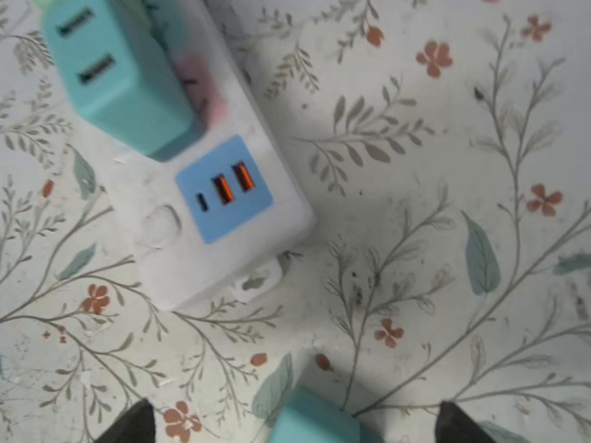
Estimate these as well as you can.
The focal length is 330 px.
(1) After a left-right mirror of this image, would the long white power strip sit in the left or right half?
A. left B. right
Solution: B.
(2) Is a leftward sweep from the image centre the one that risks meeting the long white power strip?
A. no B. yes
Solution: B.
